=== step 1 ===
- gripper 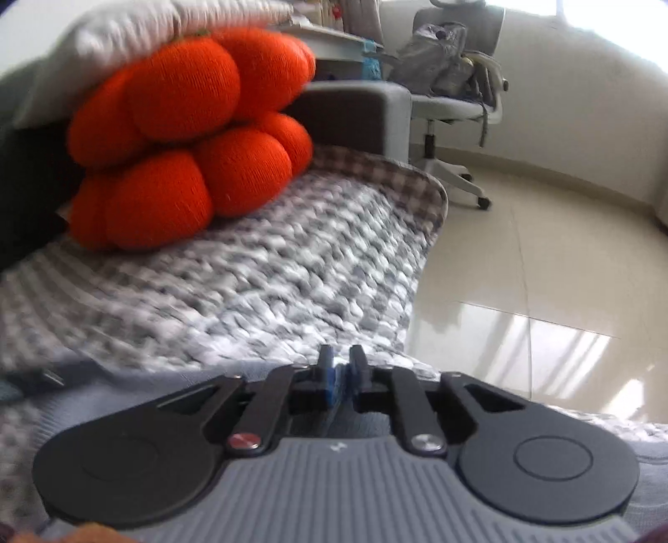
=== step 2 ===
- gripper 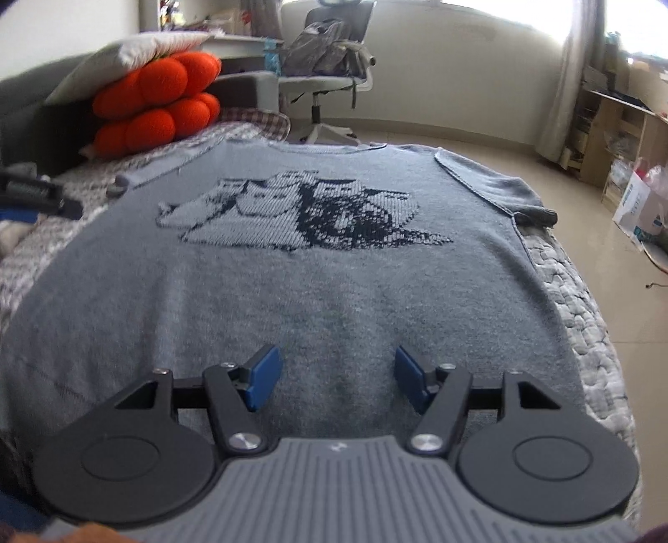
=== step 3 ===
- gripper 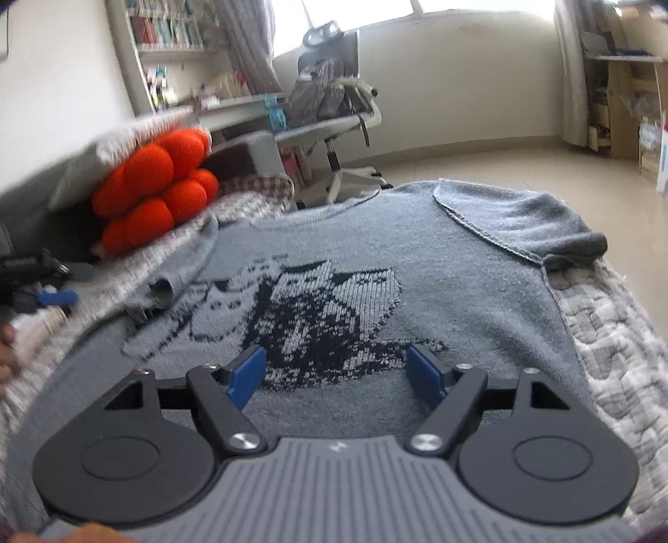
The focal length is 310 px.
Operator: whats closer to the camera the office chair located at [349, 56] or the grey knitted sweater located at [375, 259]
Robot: the grey knitted sweater
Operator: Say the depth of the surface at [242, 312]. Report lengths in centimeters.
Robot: 24.6 cm
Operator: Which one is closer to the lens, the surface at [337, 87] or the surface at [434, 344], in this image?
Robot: the surface at [434, 344]
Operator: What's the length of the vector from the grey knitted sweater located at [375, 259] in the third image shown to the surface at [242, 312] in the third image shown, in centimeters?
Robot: 11.8 cm
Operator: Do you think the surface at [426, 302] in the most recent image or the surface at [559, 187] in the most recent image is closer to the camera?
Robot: the surface at [426, 302] in the most recent image
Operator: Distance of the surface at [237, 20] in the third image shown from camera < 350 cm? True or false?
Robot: true
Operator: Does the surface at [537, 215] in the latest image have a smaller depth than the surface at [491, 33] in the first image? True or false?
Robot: true
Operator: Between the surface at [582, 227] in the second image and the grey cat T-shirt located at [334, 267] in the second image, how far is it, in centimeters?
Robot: 157.6 cm
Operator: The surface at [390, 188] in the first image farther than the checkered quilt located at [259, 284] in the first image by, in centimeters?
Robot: 19.9 cm
